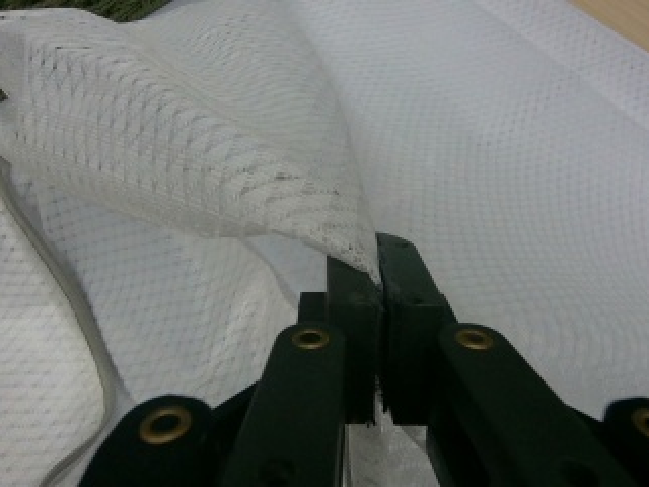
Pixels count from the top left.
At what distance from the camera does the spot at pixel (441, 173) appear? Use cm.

25.3 cm

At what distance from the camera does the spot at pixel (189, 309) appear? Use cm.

21.1 cm

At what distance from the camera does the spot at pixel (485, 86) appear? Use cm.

28.0 cm

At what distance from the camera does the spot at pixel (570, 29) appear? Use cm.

29.5 cm

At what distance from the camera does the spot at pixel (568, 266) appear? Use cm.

23.3 cm

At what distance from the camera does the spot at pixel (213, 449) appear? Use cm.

5.9 cm

